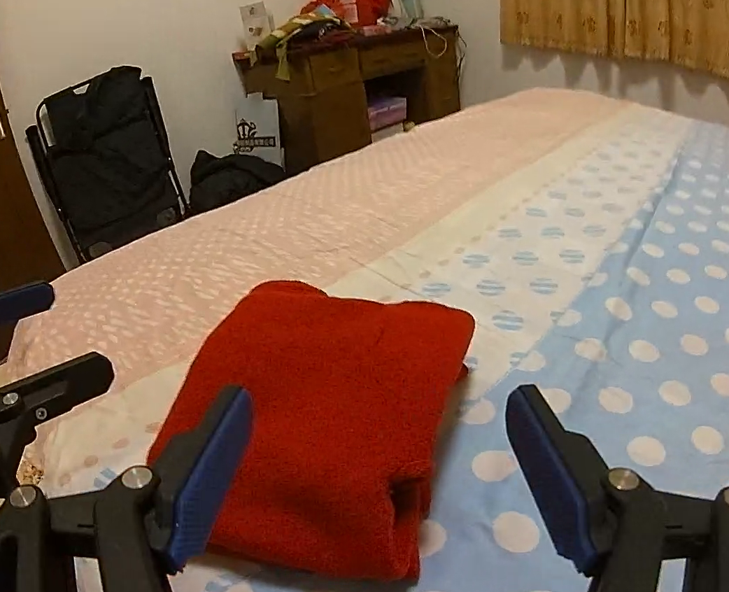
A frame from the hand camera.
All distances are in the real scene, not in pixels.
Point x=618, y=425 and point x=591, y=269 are 214mm apart.
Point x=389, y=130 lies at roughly 2154mm from the camera.
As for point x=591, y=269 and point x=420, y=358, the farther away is point x=591, y=269.
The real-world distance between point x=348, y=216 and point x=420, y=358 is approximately 369mm.
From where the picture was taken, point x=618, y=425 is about 279mm away.
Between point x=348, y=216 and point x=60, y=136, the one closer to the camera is point x=348, y=216.
